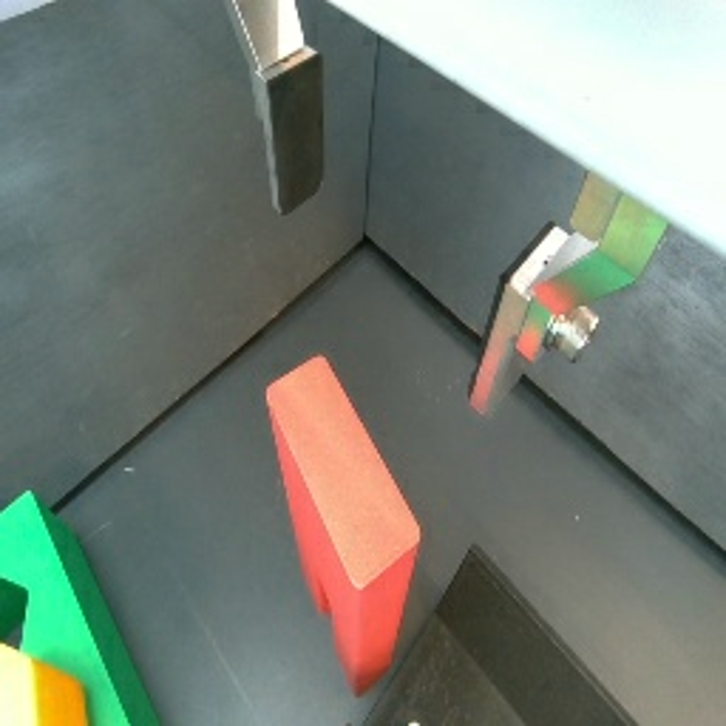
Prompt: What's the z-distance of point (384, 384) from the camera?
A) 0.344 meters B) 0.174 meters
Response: A)

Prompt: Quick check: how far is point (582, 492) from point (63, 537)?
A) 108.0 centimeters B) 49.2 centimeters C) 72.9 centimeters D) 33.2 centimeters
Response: D)

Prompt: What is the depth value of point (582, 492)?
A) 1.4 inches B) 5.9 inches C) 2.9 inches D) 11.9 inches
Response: D)

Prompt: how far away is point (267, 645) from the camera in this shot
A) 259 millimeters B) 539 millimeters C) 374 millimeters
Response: A)

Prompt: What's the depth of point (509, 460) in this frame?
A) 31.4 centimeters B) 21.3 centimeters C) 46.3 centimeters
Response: A)

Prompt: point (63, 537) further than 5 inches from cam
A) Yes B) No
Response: A)

